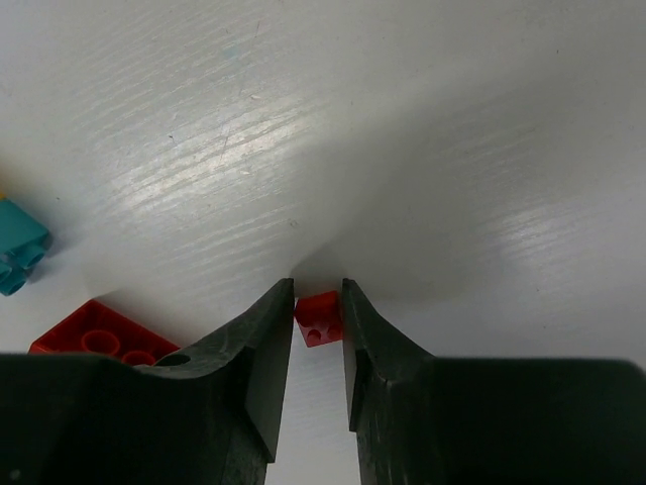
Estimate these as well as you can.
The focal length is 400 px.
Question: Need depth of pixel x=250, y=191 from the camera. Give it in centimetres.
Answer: 14 centimetres

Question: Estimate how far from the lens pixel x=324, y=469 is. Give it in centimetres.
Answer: 18 centimetres

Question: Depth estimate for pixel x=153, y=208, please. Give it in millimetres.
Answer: 144 millimetres

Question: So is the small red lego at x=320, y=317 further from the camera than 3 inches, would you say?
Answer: Yep

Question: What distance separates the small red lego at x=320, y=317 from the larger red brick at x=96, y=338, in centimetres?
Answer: 8 centimetres

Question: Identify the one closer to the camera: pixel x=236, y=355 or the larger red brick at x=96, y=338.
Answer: Pixel x=236, y=355

